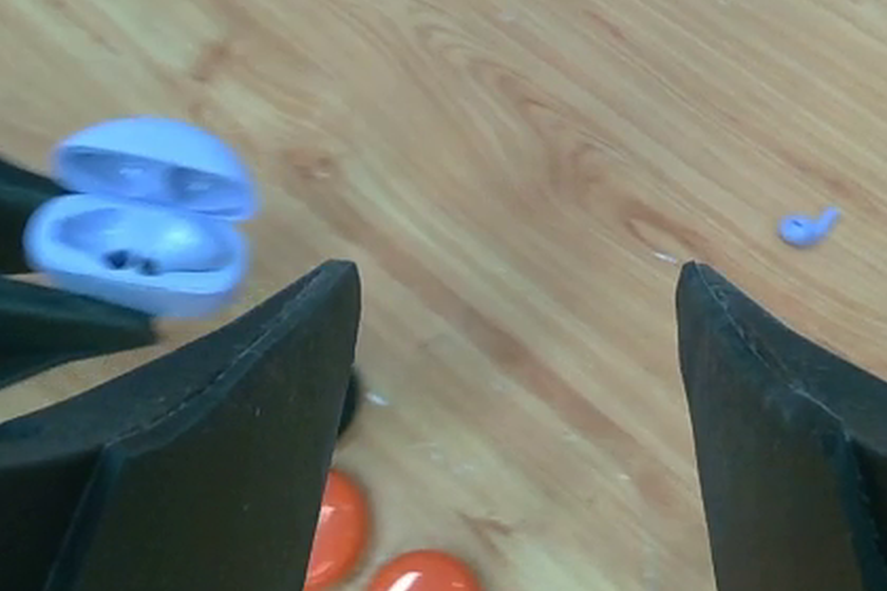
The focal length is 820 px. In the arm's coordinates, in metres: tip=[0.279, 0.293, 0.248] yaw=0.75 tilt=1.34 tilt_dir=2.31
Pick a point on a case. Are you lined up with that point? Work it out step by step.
Case: at (146, 239)
Where the gripper would land if it went straight down: (519, 468)
Gap right in the picture ≈ -0.090 m
Gap up in the picture ≈ 0.027 m
Picture right, in the arm's axes = (cos(yaw), sin(yaw)) = (cos(0.75), sin(0.75)) = (0.732, 0.682)
Picture up, in the arm's axes = (-sin(yaw), cos(yaw)) = (-0.682, 0.732)
Move = gap right × picture right + gap up × picture up = -0.090 × (0.732, 0.682) + 0.027 × (-0.682, 0.732) = (-0.084, -0.042) m
Goal = tip + move = (0.279, 0.293) + (-0.084, -0.042) = (0.195, 0.251) m
Distance to move = √((-0.084)² + (-0.042)²) = 0.094 m
Lined up (within 0.02 m)? 0.094 ≥ 0.02, so no
